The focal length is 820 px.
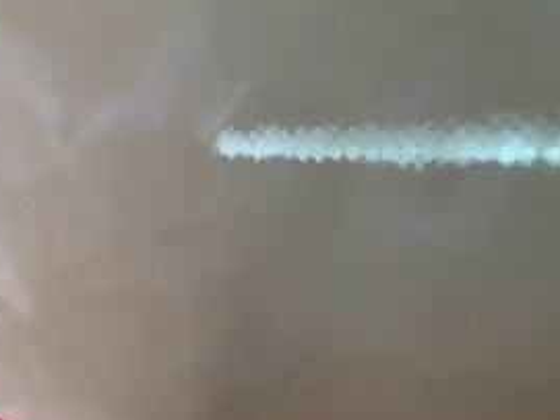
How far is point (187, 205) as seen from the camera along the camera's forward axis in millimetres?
89

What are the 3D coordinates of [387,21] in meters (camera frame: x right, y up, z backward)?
(0.009, 0.016, -0.074)

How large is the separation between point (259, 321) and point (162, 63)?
0.029 meters

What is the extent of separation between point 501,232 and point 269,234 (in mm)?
23

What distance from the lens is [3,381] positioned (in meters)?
0.112

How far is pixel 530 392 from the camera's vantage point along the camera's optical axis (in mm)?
72

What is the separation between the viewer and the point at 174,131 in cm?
8.8

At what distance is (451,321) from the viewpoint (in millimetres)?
75

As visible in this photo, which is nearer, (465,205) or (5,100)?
(465,205)

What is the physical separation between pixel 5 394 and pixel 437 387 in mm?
66

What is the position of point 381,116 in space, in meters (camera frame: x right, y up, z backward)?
(0.009, 0.008, -0.076)

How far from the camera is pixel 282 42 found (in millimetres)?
80

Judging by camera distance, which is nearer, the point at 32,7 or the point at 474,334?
the point at 474,334

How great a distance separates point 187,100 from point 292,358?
29mm

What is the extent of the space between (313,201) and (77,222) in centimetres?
3.3

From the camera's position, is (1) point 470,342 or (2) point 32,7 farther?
(2) point 32,7

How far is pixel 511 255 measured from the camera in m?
0.071

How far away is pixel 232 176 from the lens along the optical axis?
0.085m

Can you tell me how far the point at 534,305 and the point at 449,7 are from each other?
2.5 cm

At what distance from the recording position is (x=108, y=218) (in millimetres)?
96

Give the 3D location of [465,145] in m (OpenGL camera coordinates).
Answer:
(0.015, 0.005, -0.072)
